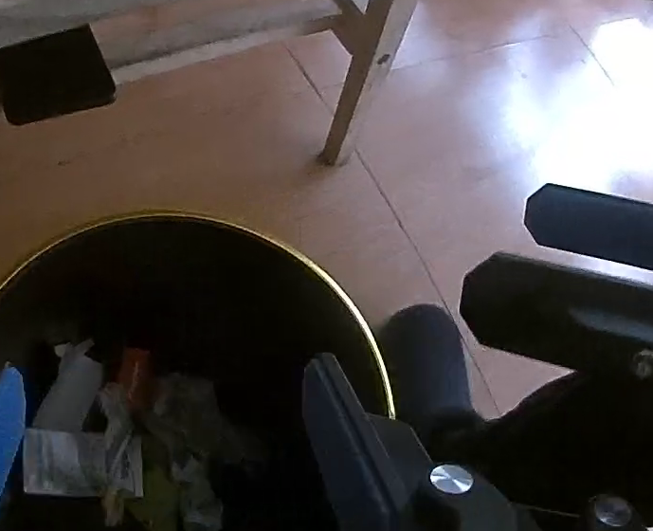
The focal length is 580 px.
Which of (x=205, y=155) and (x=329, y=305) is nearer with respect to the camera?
(x=329, y=305)

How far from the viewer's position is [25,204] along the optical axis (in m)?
0.536

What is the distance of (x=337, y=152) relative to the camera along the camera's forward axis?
688mm

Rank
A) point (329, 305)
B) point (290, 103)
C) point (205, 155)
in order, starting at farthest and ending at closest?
point (290, 103) → point (205, 155) → point (329, 305)

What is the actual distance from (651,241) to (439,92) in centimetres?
76.1

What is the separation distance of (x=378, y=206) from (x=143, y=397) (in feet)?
1.278

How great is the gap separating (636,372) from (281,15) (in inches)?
17.98

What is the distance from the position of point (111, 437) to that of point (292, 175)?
37.7 cm

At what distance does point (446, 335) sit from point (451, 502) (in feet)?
1.834

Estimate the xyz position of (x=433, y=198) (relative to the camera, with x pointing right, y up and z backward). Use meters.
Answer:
(0.147, 0.086, -0.775)

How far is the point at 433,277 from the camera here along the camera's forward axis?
0.725 m

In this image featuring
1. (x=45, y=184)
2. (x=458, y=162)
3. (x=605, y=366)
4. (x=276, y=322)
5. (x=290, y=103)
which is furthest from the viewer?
(x=458, y=162)

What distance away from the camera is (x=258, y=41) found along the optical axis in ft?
1.518

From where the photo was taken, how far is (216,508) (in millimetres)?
452

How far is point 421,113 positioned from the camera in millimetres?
830

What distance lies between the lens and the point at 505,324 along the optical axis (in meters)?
0.111

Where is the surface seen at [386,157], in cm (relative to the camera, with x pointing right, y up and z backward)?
(8.2, 14.0, -76.6)

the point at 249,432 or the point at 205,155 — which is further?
the point at 205,155

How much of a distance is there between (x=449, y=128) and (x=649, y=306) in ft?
2.585

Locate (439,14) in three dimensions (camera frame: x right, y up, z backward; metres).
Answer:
(0.222, 0.432, -0.962)

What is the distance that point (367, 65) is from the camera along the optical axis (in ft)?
1.729

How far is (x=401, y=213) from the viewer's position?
29.11 inches

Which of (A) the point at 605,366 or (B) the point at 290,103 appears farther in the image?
(B) the point at 290,103
